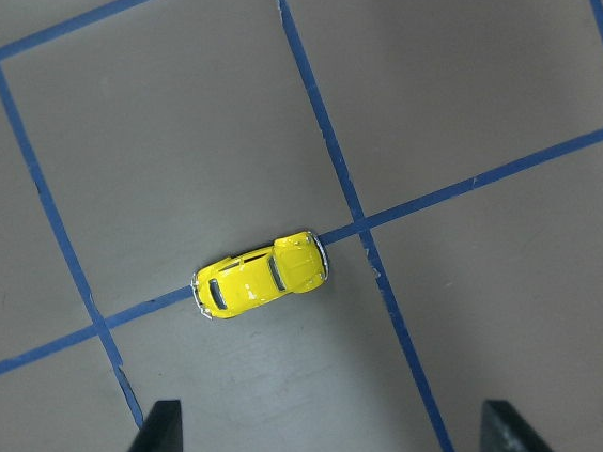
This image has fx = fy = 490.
sensor-to-point 373,361 distance:
404 mm
true distance point 591,109 to point 238,393:
360 mm
depth reading for point 591,109:
389 mm
est. distance point 275,180 to point 563,98:
233 mm
point 173,361 depth from viewpoint:
403 mm
point 563,98 distance from viewpoint:
389 mm
depth at point 57,68:
384 mm
distance camera to point 275,180:
392 mm
